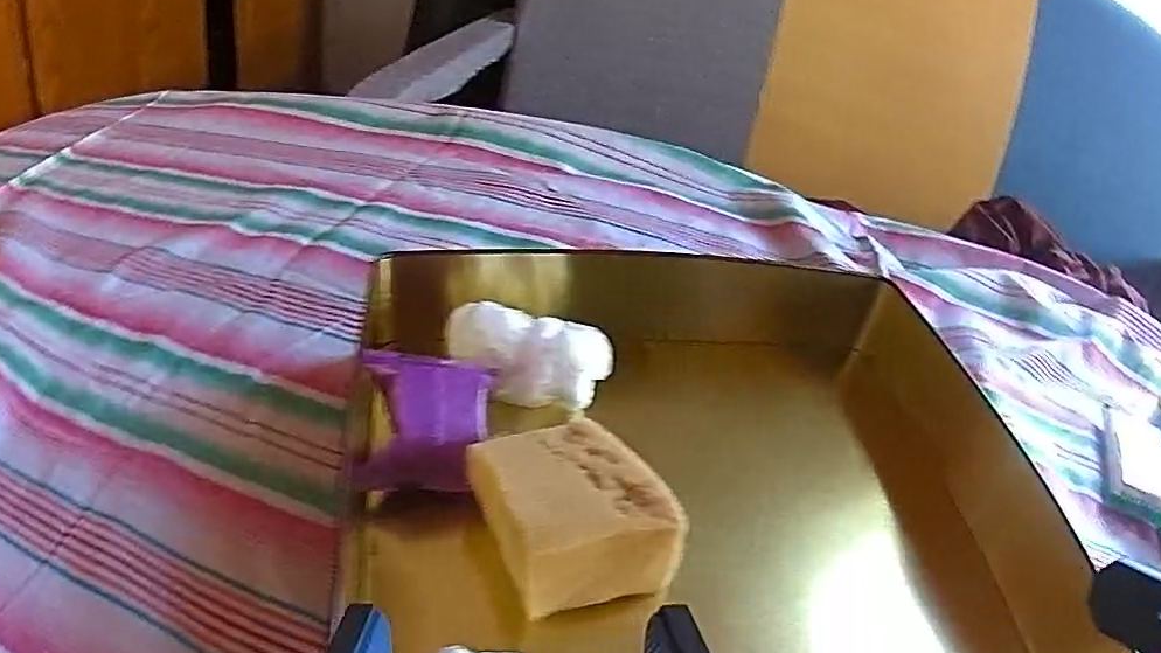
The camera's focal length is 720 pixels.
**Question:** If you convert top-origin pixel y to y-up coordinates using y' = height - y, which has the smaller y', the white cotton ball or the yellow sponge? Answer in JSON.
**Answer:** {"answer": "the yellow sponge"}

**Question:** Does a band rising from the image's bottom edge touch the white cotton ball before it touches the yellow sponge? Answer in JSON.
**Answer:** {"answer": "no"}

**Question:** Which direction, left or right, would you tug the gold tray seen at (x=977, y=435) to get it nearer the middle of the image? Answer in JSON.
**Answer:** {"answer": "left"}

